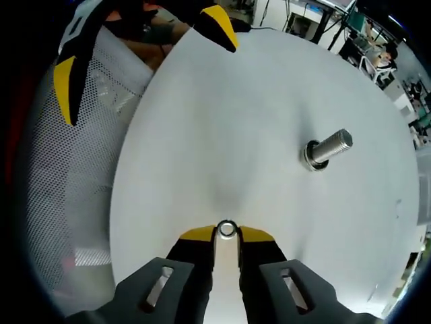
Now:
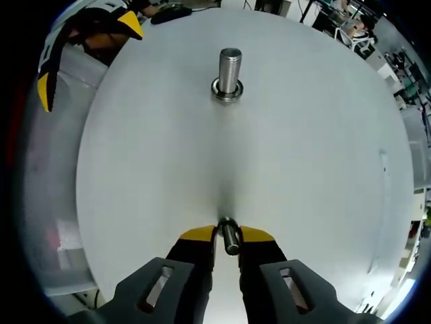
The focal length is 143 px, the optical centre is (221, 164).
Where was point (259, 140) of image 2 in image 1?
[328, 207]
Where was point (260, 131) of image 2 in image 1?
[329, 198]
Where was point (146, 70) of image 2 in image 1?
[215, 96]
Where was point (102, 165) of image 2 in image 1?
[157, 212]
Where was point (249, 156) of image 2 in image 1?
[319, 222]
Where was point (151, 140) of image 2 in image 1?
[233, 199]
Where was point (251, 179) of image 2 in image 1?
[316, 240]
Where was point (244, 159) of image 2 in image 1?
[316, 225]
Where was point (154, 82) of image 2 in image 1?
[230, 118]
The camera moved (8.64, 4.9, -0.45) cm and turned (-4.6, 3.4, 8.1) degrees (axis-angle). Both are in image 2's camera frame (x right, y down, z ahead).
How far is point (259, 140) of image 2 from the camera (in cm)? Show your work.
Match in image 1: (328, 207)
Lens distortion: too large to triangulate
Depth ≈ 14.9 cm
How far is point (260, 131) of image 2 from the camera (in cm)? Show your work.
Match in image 1: (329, 198)
Lens distortion: too large to triangulate
Depth ≈ 15.1 cm
